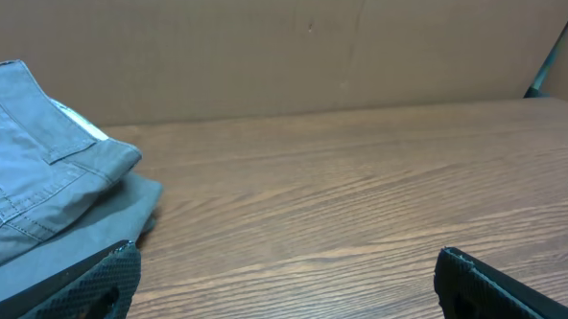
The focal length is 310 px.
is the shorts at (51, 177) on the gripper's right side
No.
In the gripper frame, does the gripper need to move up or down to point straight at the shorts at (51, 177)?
down
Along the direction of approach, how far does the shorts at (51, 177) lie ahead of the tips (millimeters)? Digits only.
147
